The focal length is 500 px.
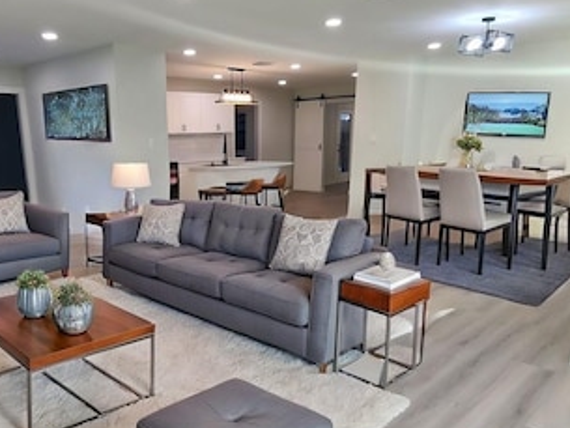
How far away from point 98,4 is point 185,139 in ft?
20.1

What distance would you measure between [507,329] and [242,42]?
14.2 feet

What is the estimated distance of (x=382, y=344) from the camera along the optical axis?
3.42m

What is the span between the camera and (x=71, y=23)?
4.90 m

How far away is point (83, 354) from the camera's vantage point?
2.24 metres

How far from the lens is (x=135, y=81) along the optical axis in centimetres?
629

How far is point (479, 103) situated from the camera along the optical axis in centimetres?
779

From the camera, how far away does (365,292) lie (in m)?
2.84

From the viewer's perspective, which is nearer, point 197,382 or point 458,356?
point 197,382

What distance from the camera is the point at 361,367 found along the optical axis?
3061 mm

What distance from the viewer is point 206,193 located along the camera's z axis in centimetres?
782

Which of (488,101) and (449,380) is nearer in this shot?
(449,380)

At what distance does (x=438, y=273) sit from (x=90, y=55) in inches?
192

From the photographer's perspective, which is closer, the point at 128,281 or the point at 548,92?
the point at 128,281

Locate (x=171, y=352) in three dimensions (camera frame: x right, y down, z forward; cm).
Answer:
(-75, 90, 308)

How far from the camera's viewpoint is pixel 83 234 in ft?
22.0

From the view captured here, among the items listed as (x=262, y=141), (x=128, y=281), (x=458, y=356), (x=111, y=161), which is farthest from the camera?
(x=262, y=141)

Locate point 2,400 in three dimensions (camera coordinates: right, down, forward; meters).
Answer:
(-1.50, 0.99, 2.40)

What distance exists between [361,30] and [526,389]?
4190 mm

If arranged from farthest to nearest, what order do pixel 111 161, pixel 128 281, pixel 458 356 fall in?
pixel 111 161 > pixel 128 281 > pixel 458 356

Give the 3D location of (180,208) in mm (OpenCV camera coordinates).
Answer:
(-933, -26, 4313)

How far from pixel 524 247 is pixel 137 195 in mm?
4790

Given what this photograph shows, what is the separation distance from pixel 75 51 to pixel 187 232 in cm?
366
